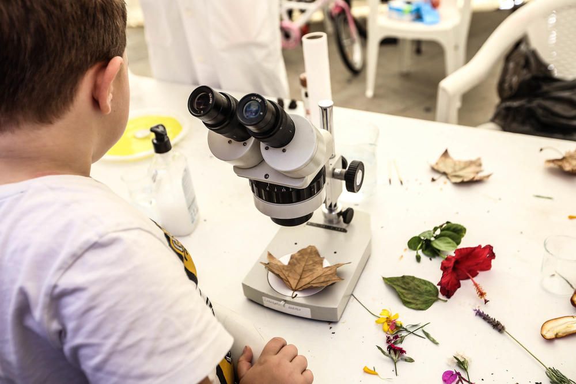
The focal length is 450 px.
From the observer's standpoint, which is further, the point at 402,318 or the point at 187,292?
the point at 402,318

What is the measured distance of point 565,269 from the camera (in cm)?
78

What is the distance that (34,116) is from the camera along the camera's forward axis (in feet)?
1.63

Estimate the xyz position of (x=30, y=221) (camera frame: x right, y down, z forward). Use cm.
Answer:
(-26, 3, 45)

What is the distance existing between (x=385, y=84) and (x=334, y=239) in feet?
8.81

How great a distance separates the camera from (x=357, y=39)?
356cm

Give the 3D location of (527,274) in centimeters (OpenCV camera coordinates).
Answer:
(43, 15, 81)

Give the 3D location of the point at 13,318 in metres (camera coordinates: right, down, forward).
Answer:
(-0.28, 0.13, 0.45)

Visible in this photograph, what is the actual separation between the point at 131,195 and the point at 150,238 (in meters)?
0.63

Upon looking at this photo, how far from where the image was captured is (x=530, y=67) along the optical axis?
63.3 inches

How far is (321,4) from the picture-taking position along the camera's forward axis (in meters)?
3.36

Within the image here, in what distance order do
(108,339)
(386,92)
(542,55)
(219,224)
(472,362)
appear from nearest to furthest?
1. (108,339)
2. (472,362)
3. (219,224)
4. (542,55)
5. (386,92)

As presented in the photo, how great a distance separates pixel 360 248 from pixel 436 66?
9.99 feet

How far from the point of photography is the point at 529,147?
1.11 meters

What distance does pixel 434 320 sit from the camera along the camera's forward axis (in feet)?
2.46

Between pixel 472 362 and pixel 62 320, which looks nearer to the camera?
pixel 62 320

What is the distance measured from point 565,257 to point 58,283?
813mm

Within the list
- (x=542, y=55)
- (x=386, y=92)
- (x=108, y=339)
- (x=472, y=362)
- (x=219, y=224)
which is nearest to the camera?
(x=108, y=339)

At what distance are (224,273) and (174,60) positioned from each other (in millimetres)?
1070

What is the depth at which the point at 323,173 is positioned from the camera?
2.35 ft

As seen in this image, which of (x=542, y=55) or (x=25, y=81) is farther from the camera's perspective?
(x=542, y=55)

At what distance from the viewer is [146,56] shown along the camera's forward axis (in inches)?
162

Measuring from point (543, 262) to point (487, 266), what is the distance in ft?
0.33
